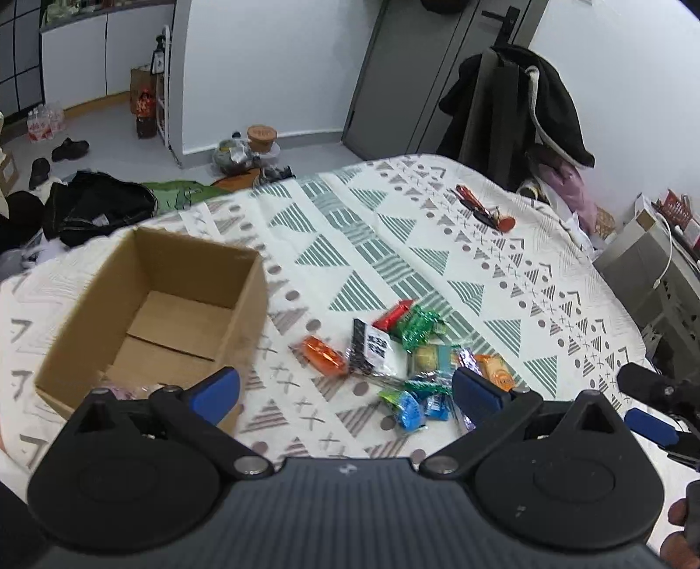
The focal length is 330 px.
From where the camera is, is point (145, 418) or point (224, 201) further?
point (224, 201)

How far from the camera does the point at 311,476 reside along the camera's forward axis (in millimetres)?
56

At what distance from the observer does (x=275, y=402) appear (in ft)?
0.990

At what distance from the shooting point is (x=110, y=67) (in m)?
1.335

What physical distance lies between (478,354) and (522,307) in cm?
15.1

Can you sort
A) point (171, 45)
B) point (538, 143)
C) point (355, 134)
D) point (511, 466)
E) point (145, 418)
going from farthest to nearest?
point (355, 134)
point (171, 45)
point (538, 143)
point (145, 418)
point (511, 466)

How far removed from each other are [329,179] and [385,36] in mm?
1235

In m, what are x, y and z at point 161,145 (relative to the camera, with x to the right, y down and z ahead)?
(-0.922, -0.727, 1.315)

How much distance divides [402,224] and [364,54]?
1.339 m

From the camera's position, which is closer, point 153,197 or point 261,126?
point 153,197

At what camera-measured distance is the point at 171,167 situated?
4.013 ft

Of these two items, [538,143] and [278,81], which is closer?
[538,143]

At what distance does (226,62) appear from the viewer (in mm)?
998

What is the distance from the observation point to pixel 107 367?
0.267 m

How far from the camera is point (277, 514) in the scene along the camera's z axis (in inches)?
1.80

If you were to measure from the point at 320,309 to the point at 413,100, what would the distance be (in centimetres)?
130.5

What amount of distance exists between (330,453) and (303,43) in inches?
59.30

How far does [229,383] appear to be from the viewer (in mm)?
120

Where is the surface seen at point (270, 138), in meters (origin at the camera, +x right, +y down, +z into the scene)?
(-0.326, -0.653, 1.254)

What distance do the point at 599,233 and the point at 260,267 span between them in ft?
3.423

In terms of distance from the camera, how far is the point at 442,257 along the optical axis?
50.6 cm

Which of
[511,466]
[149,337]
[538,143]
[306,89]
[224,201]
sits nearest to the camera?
[511,466]

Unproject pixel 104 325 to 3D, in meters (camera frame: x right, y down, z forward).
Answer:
(-0.240, 0.034, 0.257)
